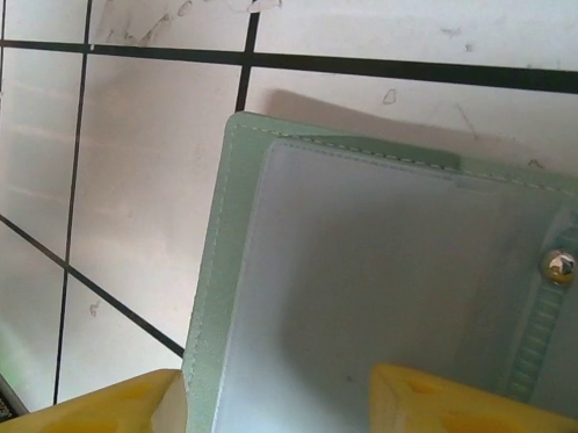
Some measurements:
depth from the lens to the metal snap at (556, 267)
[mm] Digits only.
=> 84
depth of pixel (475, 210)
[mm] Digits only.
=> 91
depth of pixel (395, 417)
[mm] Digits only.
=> 75
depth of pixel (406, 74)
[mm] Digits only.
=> 104
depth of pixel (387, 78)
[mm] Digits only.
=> 107
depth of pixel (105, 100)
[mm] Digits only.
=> 185
